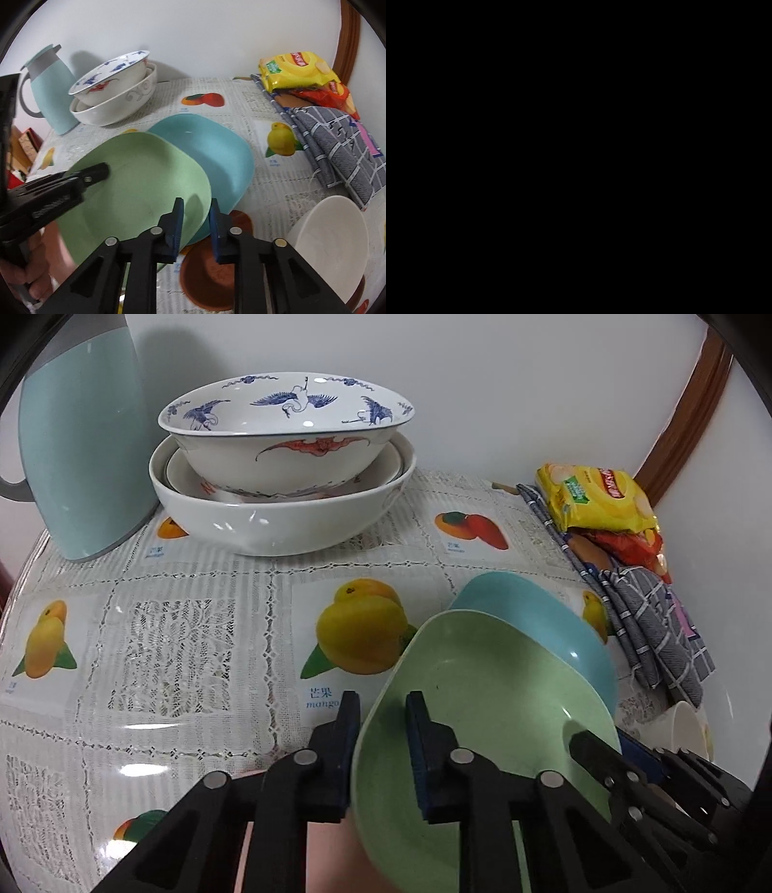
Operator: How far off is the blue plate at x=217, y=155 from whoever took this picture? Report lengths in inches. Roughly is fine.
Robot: 7 inches
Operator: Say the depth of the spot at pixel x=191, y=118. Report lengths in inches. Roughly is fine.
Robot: 8 inches
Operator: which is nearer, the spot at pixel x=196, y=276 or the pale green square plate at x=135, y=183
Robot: the spot at pixel x=196, y=276
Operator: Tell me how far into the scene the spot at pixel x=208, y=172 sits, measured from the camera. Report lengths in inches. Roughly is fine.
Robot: 7 inches
